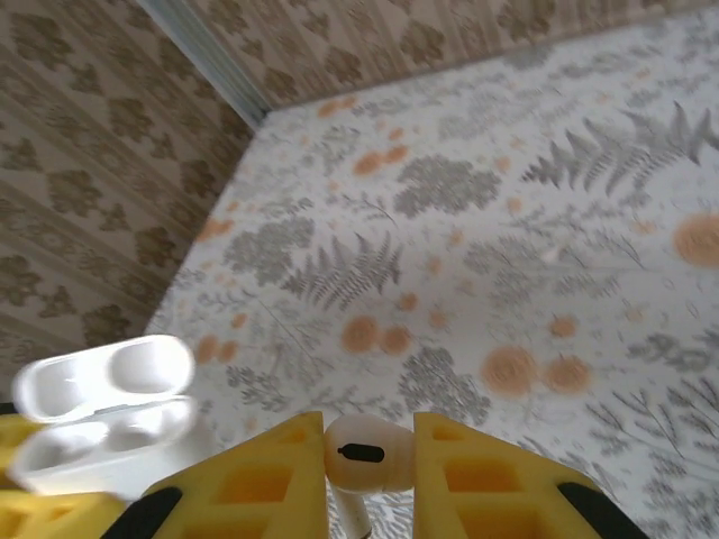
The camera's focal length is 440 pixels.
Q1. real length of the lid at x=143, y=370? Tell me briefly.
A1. close to 6.2 cm

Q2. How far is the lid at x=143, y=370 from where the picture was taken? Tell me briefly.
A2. Around 14.8 cm.

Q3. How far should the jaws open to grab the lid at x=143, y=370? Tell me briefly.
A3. Looks like 2.0 cm.

